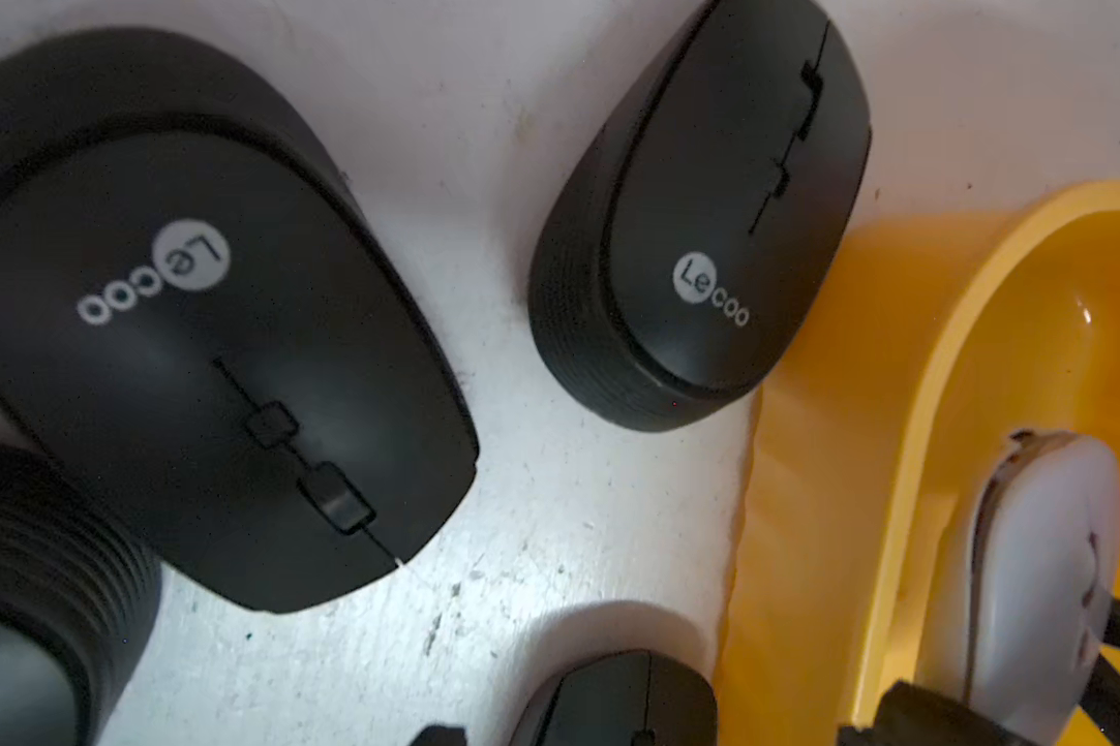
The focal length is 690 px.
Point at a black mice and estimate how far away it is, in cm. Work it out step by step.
Location: (701, 212)
Edges: (588, 407), (828, 19)
Apparent size = √((828 - 588)² + (407 - 19)²) = 456 px
Physical size ≈ 9.8 cm
Depth = focal length × physical size / apparent size = 690 × 9.8 / 456 = 14.8 cm
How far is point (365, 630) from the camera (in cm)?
15.7
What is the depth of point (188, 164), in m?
0.100
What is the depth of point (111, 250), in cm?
9.7
